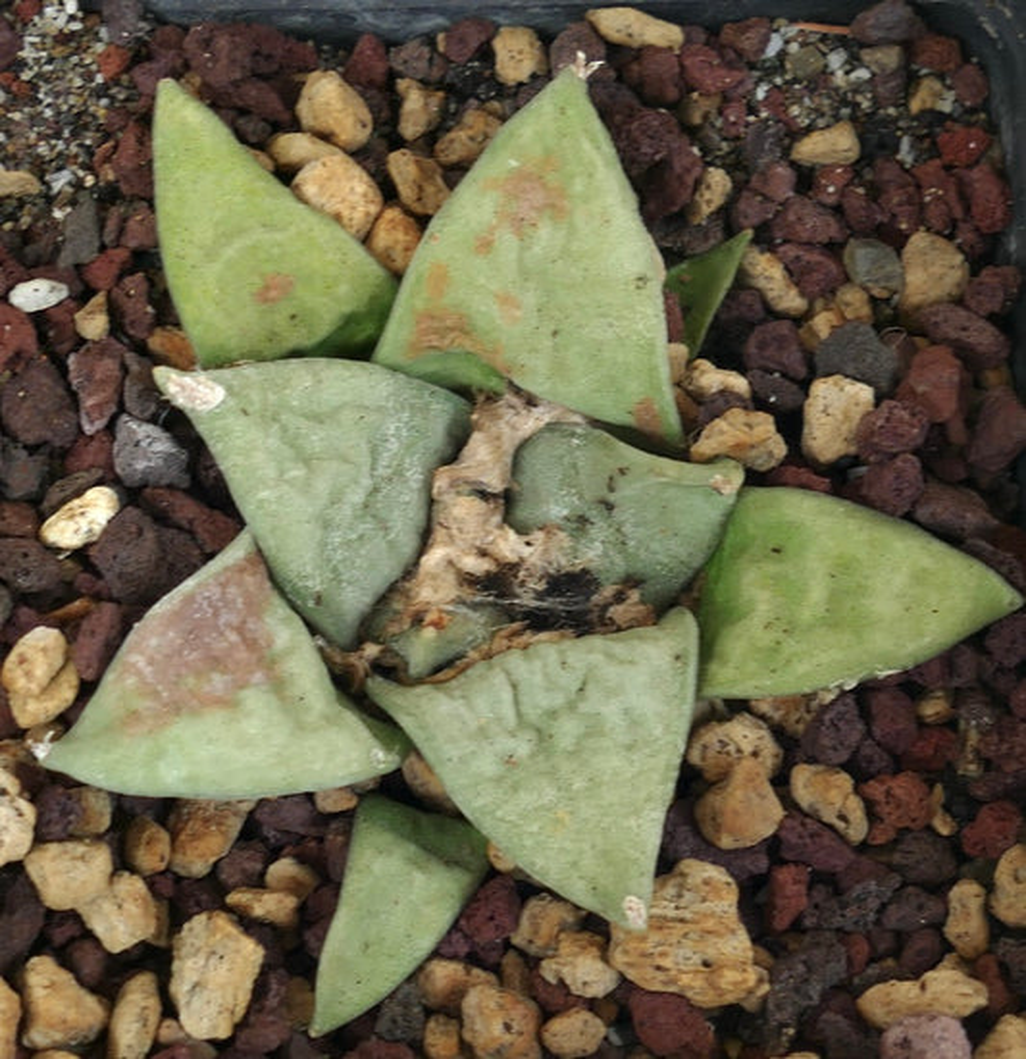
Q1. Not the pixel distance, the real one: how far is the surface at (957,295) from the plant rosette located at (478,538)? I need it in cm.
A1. approx. 5.3 centimeters

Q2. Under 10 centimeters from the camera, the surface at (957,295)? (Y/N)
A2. N

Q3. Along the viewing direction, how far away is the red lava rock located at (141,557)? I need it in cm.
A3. approx. 19.6 centimeters

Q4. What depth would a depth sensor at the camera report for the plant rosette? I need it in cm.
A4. approx. 18.4 centimeters

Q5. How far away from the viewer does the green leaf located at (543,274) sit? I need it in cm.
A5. approx. 18.5 centimeters

